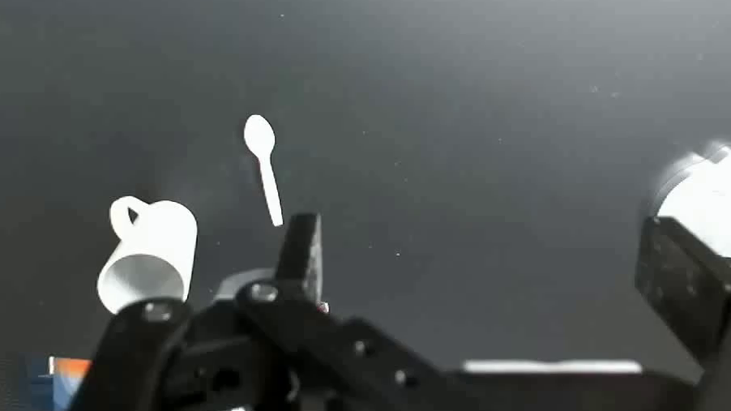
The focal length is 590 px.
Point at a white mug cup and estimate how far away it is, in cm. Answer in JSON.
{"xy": [147, 270], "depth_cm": 67.2}
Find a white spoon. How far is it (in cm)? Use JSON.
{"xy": [258, 134], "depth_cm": 66.1}
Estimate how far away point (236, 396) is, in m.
0.116
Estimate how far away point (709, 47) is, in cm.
70.3
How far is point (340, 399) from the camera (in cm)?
8.9
